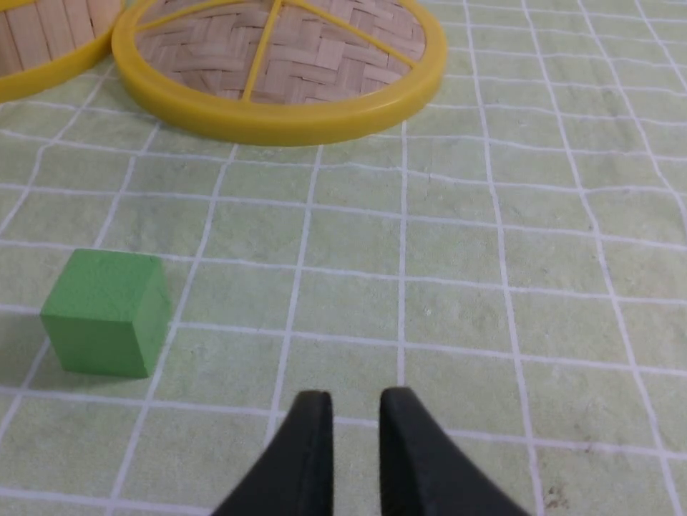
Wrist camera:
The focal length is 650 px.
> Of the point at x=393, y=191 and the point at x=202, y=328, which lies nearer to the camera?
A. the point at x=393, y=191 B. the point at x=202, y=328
B.
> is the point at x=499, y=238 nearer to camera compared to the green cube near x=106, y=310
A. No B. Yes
A.
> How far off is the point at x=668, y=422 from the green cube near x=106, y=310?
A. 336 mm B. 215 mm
B.
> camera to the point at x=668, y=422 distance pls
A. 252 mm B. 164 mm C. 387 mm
A.
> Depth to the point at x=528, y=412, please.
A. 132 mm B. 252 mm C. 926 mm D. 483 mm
B.
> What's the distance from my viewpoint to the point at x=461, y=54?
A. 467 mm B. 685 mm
A.
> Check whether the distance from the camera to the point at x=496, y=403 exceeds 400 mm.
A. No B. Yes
A.
